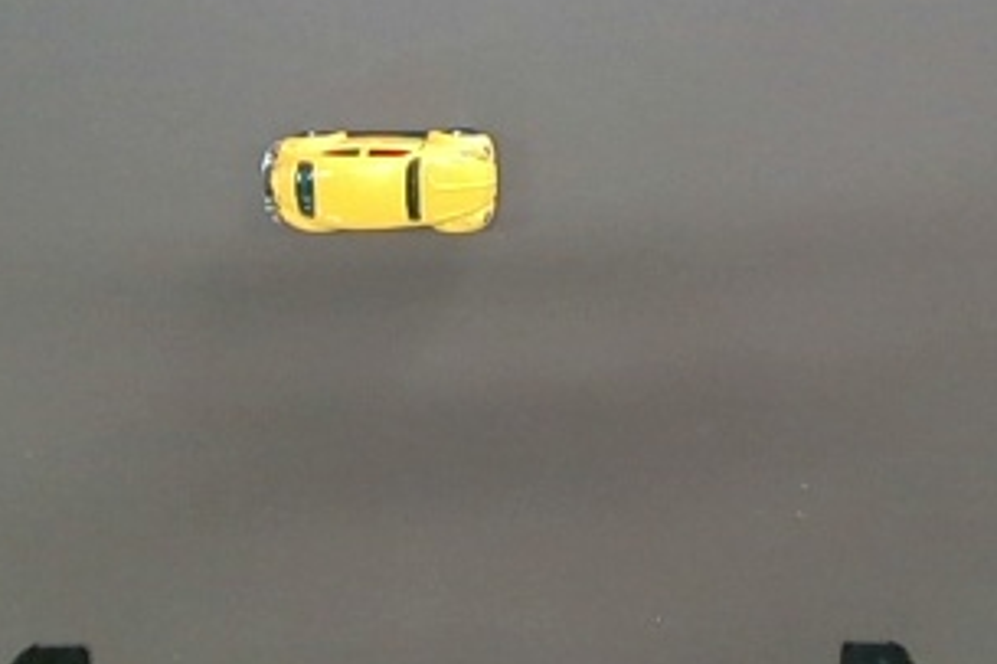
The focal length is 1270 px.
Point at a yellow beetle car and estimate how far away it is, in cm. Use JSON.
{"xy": [325, 178], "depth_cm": 58.2}
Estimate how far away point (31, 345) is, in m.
0.627
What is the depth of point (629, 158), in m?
0.618
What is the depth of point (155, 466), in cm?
64.1
